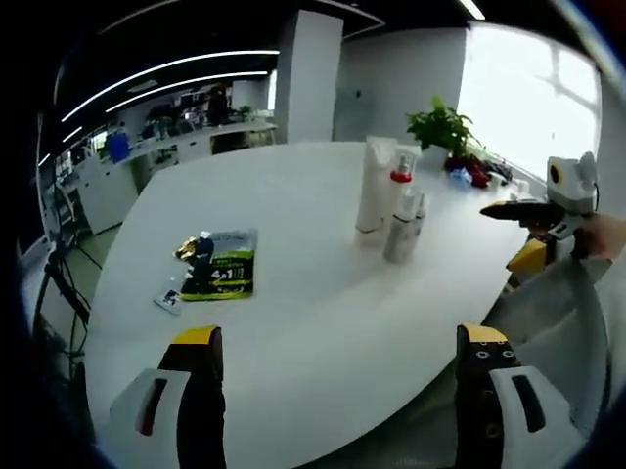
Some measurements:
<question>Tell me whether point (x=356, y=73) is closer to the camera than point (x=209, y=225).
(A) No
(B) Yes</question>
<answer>(A) No</answer>
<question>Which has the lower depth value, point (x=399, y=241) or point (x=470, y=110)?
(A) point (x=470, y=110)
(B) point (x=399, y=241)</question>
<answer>(B) point (x=399, y=241)</answer>
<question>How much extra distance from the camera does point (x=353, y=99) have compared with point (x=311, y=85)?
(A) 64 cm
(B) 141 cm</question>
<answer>(A) 64 cm</answer>
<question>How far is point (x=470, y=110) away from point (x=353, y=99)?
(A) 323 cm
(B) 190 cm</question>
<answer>(B) 190 cm</answer>
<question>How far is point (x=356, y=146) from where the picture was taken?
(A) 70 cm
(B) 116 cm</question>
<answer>(B) 116 cm</answer>
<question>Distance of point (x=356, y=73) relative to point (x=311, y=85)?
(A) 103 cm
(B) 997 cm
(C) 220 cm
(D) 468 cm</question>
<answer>(A) 103 cm</answer>
